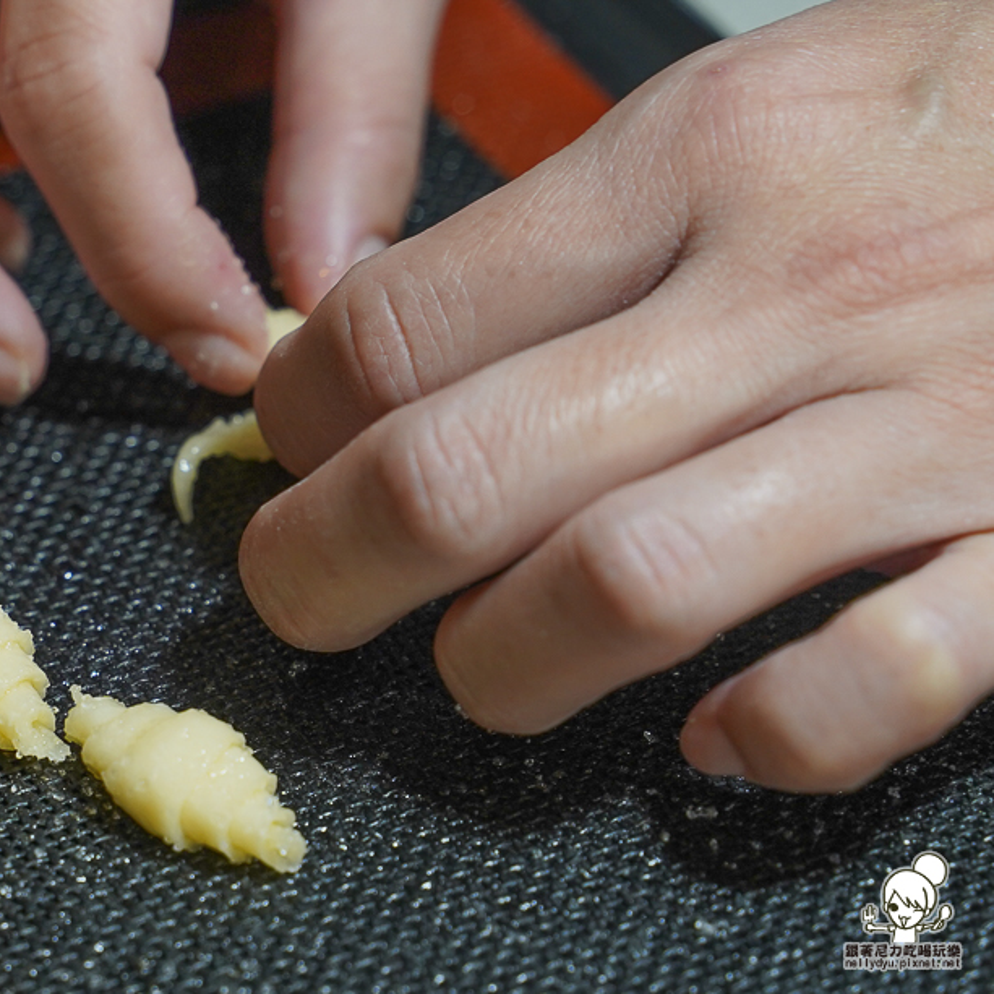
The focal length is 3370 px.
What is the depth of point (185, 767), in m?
0.320
